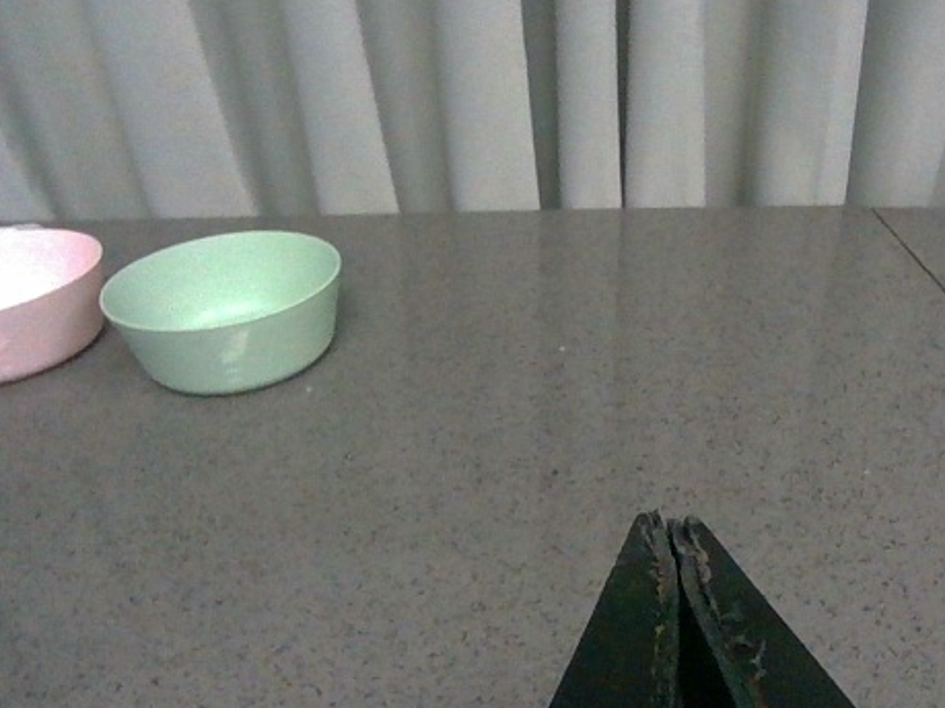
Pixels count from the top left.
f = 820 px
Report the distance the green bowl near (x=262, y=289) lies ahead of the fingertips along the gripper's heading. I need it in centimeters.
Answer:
36
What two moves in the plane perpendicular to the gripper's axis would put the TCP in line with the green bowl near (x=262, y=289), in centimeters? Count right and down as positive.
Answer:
(-19, 14)
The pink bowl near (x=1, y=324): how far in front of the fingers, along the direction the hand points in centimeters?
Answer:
27
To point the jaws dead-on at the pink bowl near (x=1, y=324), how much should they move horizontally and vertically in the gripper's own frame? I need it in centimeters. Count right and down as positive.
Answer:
(-29, 12)
